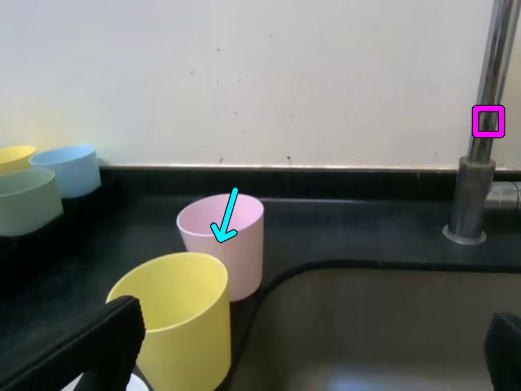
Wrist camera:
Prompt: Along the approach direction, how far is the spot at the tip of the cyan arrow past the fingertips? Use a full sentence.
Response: Along the tool axis, the spot at the tip of the cyan arrow sits beyond the tool tip by 17.1 cm.

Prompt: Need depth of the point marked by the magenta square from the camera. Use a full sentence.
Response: Relative to the camera, the point marked by the magenta square sits at a depth of 35.0 cm.

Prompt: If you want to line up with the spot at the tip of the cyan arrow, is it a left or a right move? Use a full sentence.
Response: In the photo, the spot at the tip of the cyan arrow is found to the left of the gripper.

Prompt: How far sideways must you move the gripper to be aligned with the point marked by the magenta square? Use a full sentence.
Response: The off-center distance of the point marked by the magenta square from the gripper centerline is 16.7 cm to the right.

